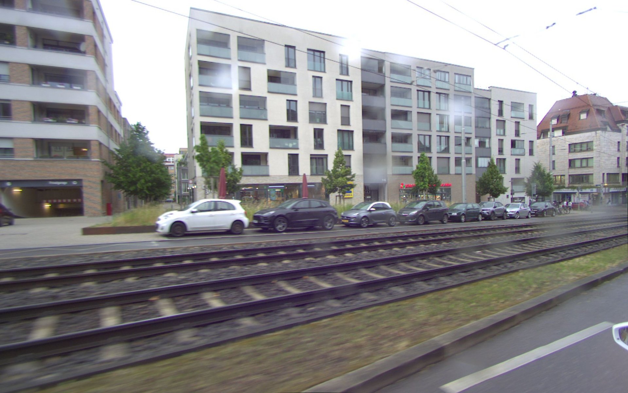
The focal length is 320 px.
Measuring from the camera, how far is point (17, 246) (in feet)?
32.4

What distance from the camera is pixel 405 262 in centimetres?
790

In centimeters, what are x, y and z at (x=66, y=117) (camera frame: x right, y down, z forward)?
(-2124, -664, 2733)

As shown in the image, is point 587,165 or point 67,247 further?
point 587,165

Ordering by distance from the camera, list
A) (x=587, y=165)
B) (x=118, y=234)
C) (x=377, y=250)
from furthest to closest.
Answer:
1. (x=587, y=165)
2. (x=118, y=234)
3. (x=377, y=250)

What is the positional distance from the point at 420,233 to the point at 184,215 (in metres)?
9.80

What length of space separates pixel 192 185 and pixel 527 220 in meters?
31.0

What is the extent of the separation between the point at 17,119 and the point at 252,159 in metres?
20.9

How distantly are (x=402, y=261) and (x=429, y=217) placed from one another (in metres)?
14.8

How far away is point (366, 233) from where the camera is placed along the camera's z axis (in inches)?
512

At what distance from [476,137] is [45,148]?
179 feet

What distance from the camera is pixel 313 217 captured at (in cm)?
1645

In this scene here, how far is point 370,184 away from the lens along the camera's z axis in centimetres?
4495

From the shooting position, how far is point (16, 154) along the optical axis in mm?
25900

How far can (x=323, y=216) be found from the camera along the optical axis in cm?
1676

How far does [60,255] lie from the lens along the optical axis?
7.76m

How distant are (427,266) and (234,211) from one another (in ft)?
29.9

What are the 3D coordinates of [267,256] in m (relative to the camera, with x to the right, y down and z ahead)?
(-1.18, 1.34, 7.77)

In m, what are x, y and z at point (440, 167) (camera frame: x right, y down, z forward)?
(17.46, -4.19, 45.49)

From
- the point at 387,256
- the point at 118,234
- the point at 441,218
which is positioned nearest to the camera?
the point at 387,256

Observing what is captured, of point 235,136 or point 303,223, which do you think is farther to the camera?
point 235,136

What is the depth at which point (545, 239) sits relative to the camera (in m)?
13.0

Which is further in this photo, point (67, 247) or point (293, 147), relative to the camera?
point (293, 147)
